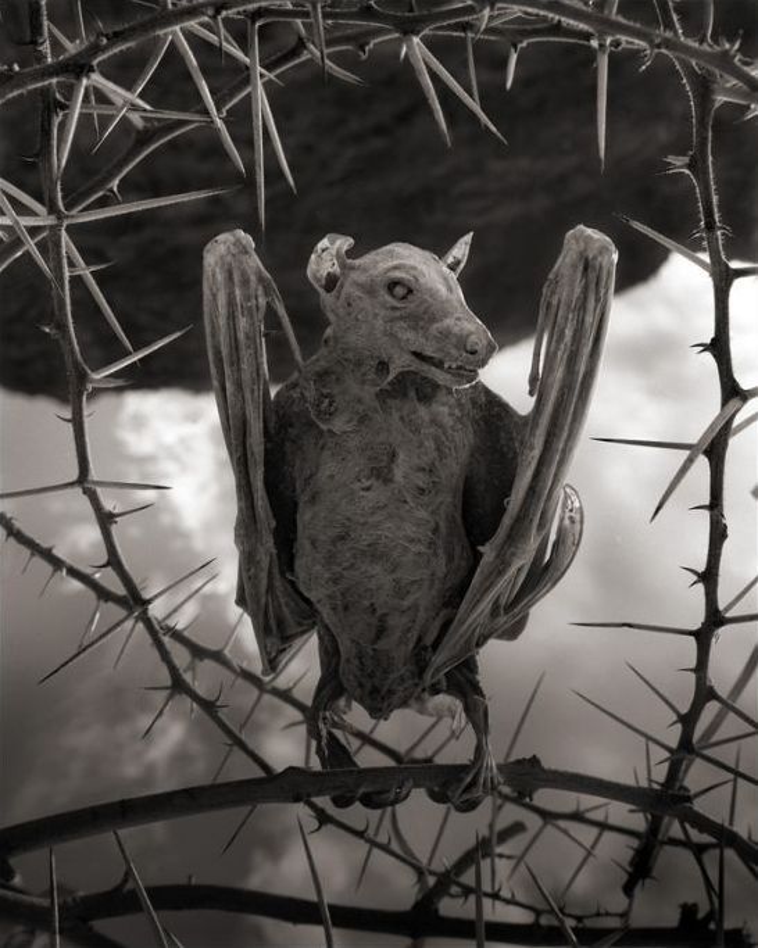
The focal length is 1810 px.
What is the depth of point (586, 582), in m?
0.617
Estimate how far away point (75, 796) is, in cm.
59.2
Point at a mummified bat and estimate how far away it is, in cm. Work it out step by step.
Location: (400, 472)
Endpoints: (392, 801), (400, 243)
Apparent span = sqrt((400 - 392)^2 + (801 - 243)^2) = 558 px
Actual span: about 14.0 cm
Depth = focal length * actual span / apparent span = 1810 * 14.0 / 558 = 45.4 cm
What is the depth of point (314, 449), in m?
0.460
